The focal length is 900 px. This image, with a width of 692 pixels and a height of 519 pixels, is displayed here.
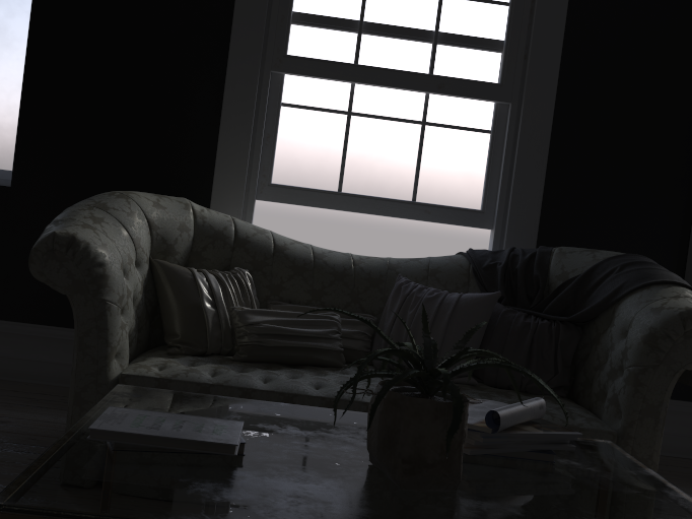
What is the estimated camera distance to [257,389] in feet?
11.6

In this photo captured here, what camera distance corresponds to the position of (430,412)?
6.08ft

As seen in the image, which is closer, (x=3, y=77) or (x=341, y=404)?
(x=341, y=404)

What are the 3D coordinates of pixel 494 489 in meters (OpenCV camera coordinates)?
(0.32, 0.50, 1.96)

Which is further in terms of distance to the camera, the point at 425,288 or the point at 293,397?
the point at 425,288

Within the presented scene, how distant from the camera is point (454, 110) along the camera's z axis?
514 cm

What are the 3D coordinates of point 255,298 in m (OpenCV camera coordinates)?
(-0.43, 0.18, 4.29)

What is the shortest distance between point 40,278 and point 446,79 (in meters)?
2.60

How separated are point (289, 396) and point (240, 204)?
172 cm

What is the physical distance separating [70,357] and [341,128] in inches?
78.9

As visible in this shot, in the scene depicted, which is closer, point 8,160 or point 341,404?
point 341,404

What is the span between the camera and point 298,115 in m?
5.09

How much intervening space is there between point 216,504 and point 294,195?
140 inches

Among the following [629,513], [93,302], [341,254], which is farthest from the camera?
[341,254]

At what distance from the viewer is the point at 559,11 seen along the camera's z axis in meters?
5.04

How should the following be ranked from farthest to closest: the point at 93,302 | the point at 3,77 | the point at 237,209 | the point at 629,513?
the point at 3,77
the point at 237,209
the point at 93,302
the point at 629,513

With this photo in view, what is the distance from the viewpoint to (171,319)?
397 cm

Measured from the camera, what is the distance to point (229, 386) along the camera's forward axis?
3522mm

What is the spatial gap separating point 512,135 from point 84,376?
278 cm

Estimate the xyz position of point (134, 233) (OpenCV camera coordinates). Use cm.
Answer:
(-93, -12, 393)

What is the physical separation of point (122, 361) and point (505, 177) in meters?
2.50

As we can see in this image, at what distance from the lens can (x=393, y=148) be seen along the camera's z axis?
202 inches

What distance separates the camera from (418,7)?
5.04 meters
